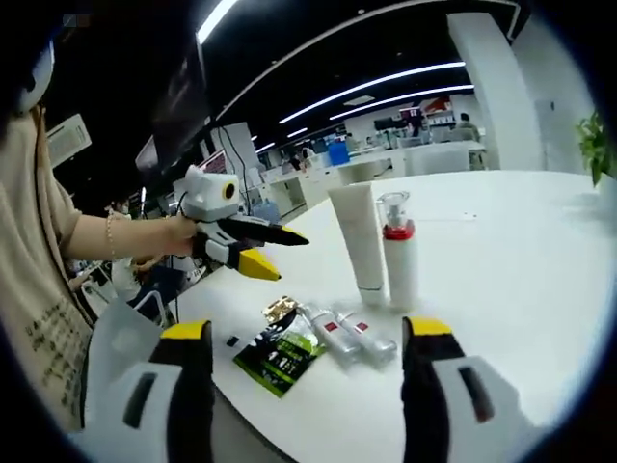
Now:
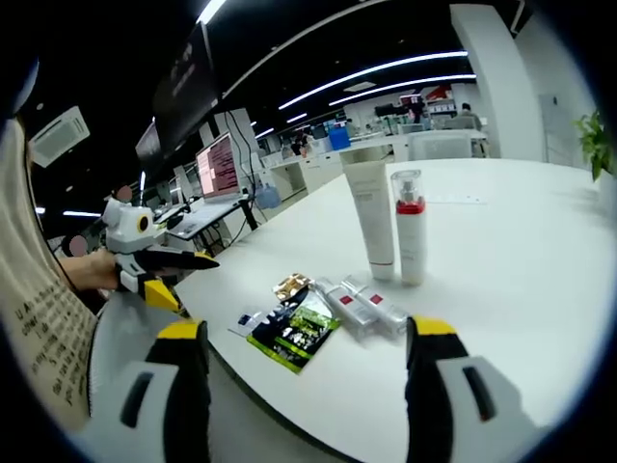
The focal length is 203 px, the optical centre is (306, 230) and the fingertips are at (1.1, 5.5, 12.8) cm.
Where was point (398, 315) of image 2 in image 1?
[383, 343]
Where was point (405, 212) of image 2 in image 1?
[392, 238]
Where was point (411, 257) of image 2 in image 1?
[399, 282]
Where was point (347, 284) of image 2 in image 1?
[333, 309]
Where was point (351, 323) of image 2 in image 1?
[335, 350]
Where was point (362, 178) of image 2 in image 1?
[347, 203]
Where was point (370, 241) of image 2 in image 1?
[358, 266]
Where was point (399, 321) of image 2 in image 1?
[384, 349]
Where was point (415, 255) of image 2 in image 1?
[403, 280]
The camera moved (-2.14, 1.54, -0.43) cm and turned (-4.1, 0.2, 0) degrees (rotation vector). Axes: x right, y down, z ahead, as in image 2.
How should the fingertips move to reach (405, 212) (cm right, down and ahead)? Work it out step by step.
Same point in image 1: (392, 238)
Lens distortion: too large to triangulate
Estimated depth ≈ 22.8 cm
Right of the camera ≈ 12.2 cm
Down from the camera ≈ -2.2 cm
Offset = (right, down, depth) - fingertips = (12.2, -2.2, 22.8) - (1.1, 5.5, 12.8) = (11.1, -7.7, 10.0) cm
Would closing now pinch that exact spot? no
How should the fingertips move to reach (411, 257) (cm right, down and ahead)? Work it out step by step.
Same point in image 1: (399, 282)
Lens distortion: too large to triangulate
Estimated depth ≈ 24.9 cm
Right of the camera ≈ 14.3 cm
Down from the camera ≈ 3.6 cm
Offset = (right, down, depth) - fingertips = (14.3, 3.6, 24.9) - (1.1, 5.5, 12.8) = (13.2, -1.9, 12.1) cm
Would closing now pinch that exact spot? no
